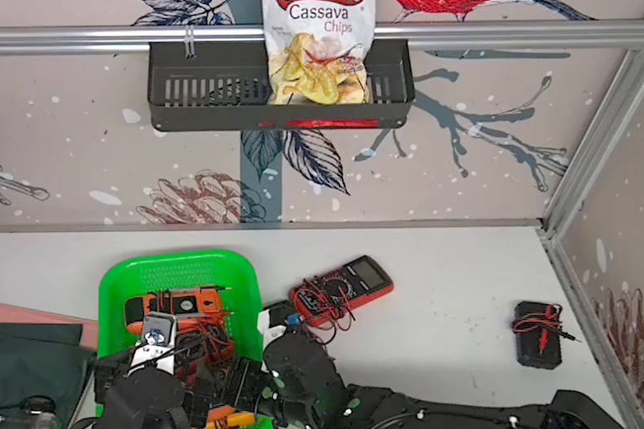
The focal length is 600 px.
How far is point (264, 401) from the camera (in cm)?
75.5
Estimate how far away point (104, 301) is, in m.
0.99
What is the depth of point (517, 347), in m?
1.03
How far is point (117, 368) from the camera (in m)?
0.69
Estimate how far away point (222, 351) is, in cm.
98.0
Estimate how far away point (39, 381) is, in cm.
100.1
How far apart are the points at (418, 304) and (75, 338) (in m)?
0.62
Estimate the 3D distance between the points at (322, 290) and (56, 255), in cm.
52.9
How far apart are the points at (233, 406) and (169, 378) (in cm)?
19.8
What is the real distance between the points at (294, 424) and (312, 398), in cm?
7.4
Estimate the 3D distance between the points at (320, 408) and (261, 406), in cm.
10.7
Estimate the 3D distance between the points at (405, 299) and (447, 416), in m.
0.55
